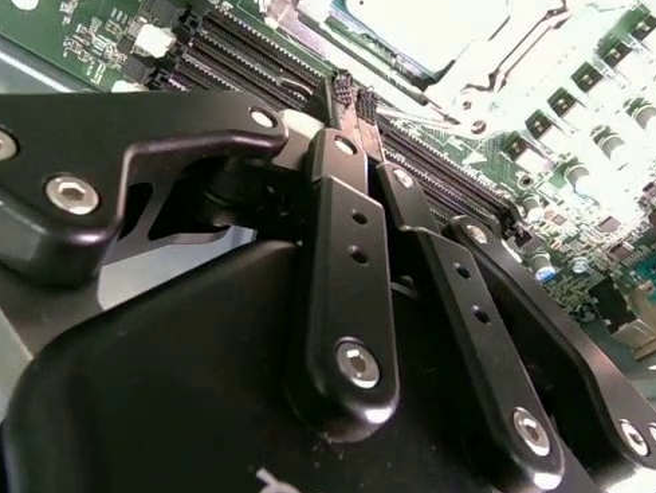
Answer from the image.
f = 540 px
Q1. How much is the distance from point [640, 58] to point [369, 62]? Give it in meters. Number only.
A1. 0.085

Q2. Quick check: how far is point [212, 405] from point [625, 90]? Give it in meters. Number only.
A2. 0.177

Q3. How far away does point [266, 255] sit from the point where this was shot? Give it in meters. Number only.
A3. 0.093

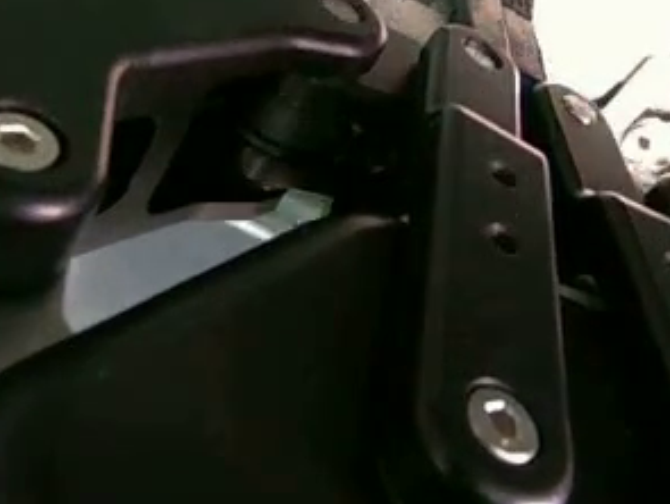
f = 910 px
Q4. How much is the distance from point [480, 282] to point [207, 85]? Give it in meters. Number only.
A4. 0.041

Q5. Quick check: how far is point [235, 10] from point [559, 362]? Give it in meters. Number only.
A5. 0.056

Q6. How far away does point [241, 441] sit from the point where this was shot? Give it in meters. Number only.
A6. 0.068

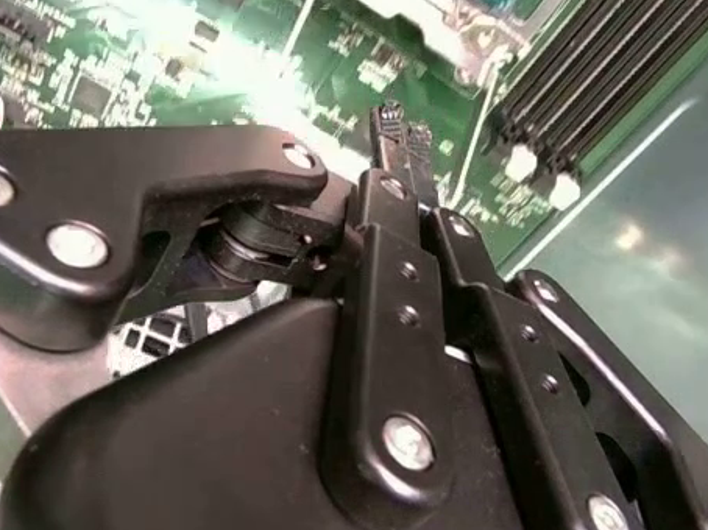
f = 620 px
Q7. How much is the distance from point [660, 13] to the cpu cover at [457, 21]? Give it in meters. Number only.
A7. 0.063

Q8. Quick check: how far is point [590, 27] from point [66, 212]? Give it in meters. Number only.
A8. 0.174

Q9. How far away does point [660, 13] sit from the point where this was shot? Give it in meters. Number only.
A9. 0.192

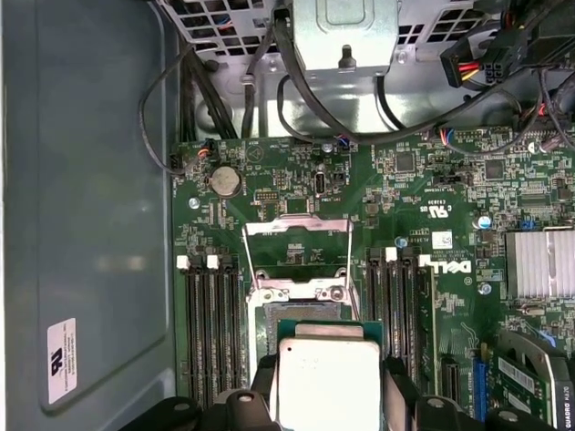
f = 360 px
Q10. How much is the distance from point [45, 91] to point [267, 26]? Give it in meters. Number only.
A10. 0.138

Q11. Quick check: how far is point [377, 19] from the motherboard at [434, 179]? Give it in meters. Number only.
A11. 0.115

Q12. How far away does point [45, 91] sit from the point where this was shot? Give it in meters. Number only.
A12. 0.142

